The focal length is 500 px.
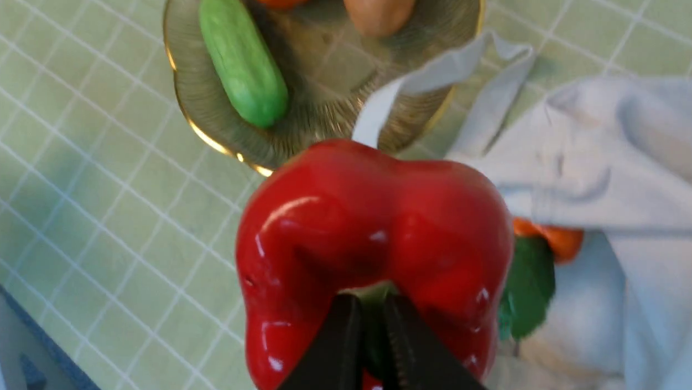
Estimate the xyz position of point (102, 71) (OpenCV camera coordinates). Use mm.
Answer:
(-206, -105, 427)

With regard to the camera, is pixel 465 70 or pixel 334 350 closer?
pixel 334 350

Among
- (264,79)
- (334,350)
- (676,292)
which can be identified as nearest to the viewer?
(334,350)

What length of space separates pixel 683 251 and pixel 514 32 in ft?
0.643

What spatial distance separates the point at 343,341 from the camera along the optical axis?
85 millimetres

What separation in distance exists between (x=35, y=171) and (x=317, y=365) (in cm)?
43.4

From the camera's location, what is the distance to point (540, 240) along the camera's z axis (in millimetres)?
280

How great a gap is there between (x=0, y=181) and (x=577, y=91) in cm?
45.7

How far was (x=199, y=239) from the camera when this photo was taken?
0.388m

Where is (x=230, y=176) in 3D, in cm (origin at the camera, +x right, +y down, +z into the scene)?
(-8.9, -1.4, 38.8)

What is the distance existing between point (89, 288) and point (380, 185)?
36.8cm

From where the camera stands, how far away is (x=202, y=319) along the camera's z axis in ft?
1.243

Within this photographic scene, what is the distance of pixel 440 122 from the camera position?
36.7 cm

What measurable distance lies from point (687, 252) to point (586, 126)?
0.084m

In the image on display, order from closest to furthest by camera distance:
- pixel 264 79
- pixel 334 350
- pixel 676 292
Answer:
1. pixel 334 350
2. pixel 676 292
3. pixel 264 79

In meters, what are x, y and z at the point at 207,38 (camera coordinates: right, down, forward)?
(-0.099, -0.112, 0.360)

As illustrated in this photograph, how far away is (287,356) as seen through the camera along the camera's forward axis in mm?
108

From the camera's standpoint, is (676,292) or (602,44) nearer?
(676,292)

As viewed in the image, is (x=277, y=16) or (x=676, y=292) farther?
(x=277, y=16)

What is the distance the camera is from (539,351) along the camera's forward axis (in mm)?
318

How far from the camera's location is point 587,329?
12.11 inches

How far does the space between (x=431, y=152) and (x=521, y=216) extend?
10.4 cm

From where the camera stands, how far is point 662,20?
0.354 m
